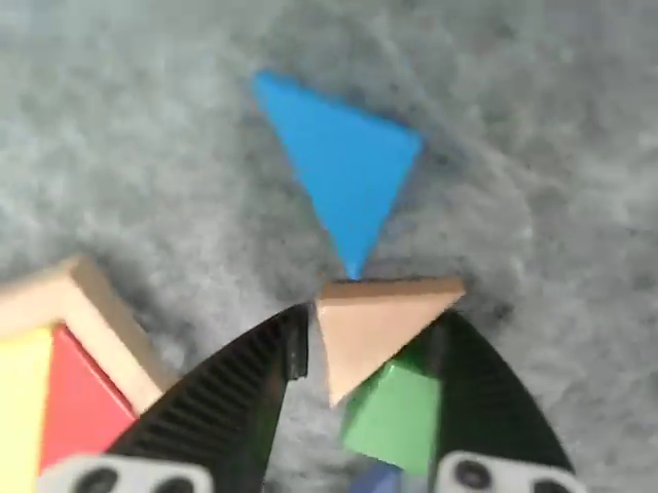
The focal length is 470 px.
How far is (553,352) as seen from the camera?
0.12 m

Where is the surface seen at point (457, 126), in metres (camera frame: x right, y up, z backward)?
(0.027, 0.023, -0.096)

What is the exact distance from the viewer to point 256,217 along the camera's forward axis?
108 millimetres

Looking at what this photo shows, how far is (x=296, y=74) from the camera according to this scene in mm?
92

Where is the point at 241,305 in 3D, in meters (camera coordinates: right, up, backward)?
(-0.021, -0.017, -0.120)

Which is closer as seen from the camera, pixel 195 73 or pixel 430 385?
pixel 195 73

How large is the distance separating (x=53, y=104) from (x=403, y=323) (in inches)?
3.50

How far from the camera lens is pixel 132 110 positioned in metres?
0.10

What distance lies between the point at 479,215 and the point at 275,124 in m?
0.05

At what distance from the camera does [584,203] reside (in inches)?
4.03

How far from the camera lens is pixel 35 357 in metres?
0.12

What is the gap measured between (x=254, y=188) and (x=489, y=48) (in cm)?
5.5

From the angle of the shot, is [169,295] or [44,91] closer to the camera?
[44,91]

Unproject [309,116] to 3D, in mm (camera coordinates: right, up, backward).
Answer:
(-3, 24, -88)

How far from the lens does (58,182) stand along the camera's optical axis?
0.10m

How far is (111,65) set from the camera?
9.3 centimetres

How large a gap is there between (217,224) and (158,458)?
0.05 m

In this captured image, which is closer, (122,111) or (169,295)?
(122,111)

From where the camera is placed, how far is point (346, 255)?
10.1 centimetres

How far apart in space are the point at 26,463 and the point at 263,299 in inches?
3.59
